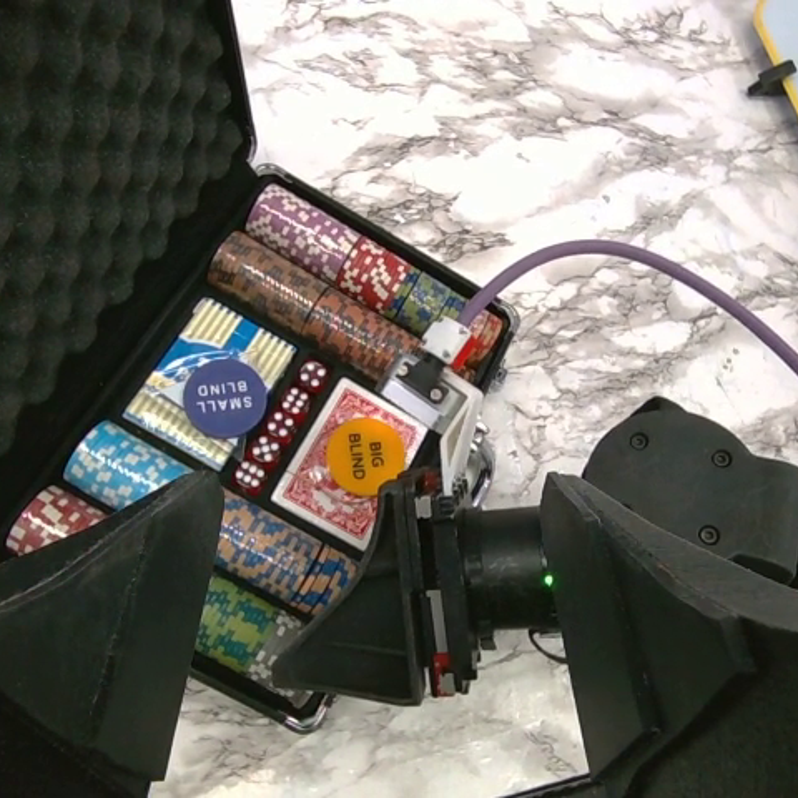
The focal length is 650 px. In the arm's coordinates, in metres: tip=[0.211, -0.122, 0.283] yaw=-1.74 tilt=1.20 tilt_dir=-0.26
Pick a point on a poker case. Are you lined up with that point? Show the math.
Poker case: at (65, 173)
Going straight down, the gripper lands at: (295, 564)
Offset right in the image ≈ -0.123 m
Offset up in the image ≈ 0.167 m
Image right, in the arm's axes = (cos(yaw), sin(yaw)) = (cos(-1.74), sin(-1.74)) = (-0.168, -0.986)
Image up, in the arm's axes = (-sin(yaw), cos(yaw)) = (0.986, -0.168)
Move = offset right × image right + offset up × image up = -0.123 × (-0.168, -0.986) + 0.167 × (0.986, -0.168) = (0.185, 0.093) m
Goal = tip + move = (0.211, -0.122) + (0.185, 0.093) = (0.396, -0.029) m
Distance to move = √(0.185² + 0.093²) = 0.207 m
Lined up (within 0.02 m)? 0.207 ≥ 0.02, so no
